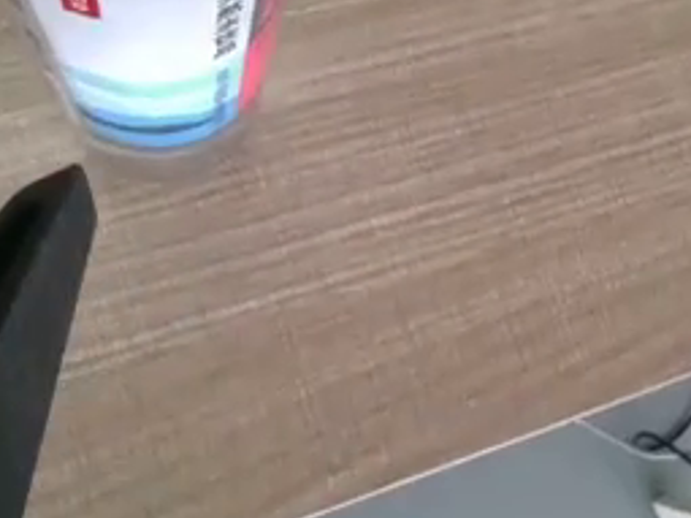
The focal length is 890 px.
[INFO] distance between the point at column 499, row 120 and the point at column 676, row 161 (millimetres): 65
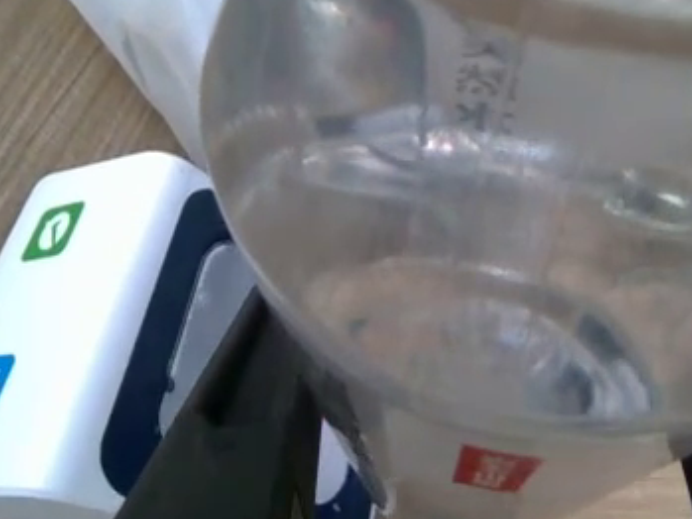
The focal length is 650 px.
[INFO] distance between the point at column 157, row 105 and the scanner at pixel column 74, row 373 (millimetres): 114
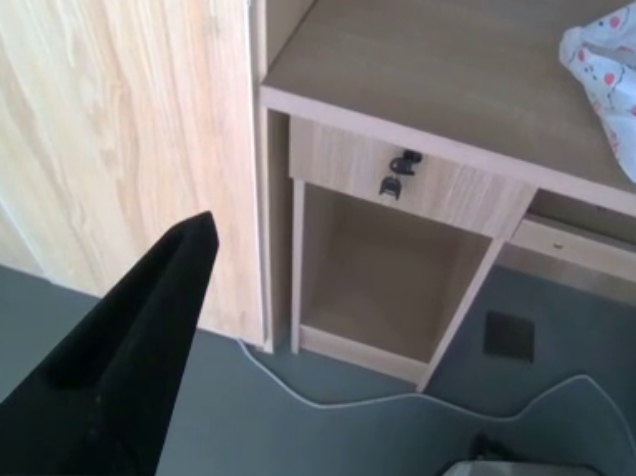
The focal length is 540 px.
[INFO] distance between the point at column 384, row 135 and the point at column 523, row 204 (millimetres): 184
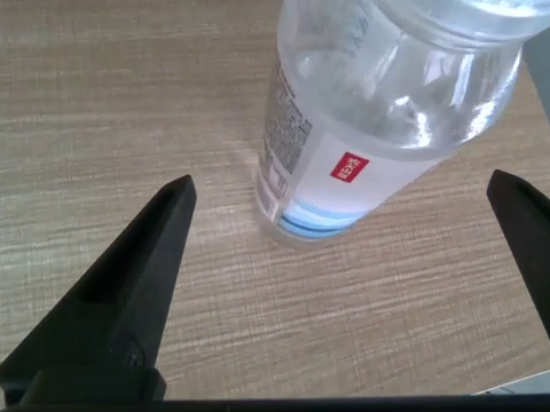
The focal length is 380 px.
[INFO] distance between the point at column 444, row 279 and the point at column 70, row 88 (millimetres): 260
